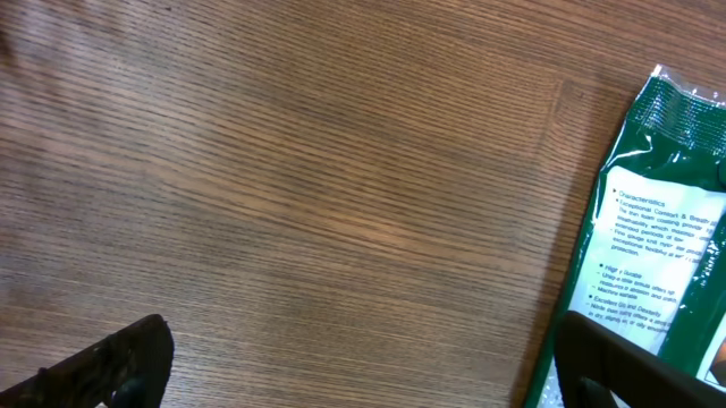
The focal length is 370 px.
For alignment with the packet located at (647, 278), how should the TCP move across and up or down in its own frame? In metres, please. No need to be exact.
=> Go 0.14 metres to the right and 0.04 metres down.
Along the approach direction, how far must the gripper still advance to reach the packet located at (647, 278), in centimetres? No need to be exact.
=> 7 centimetres or so.
